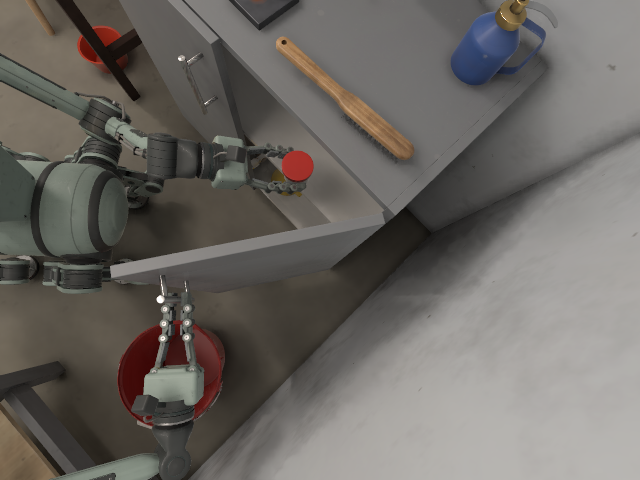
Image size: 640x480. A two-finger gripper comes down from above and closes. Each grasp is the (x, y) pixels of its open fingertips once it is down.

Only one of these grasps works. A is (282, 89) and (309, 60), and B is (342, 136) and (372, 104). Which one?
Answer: B

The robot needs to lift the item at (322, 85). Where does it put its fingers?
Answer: [[334, 130], [341, 83]]

